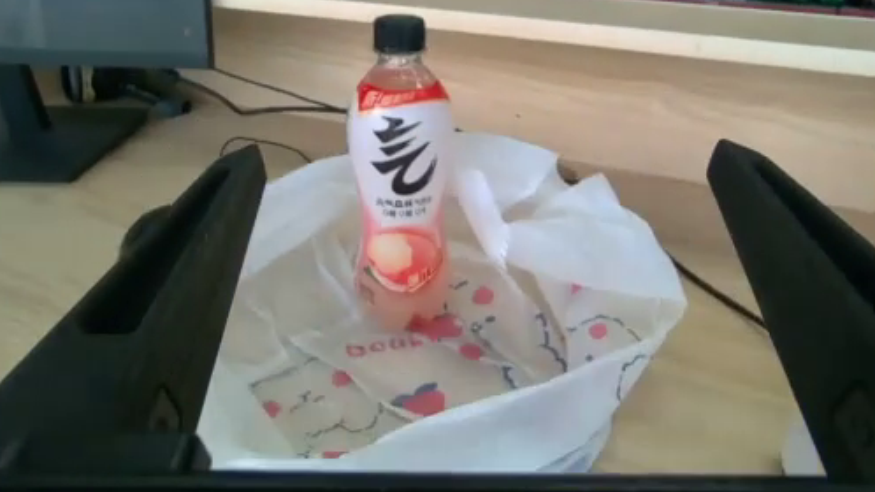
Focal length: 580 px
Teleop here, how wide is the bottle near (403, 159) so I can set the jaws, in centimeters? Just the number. 5.6
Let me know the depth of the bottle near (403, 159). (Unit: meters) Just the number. 0.335
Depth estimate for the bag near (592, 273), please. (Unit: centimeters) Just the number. 35.6
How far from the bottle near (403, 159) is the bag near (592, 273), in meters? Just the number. 0.137
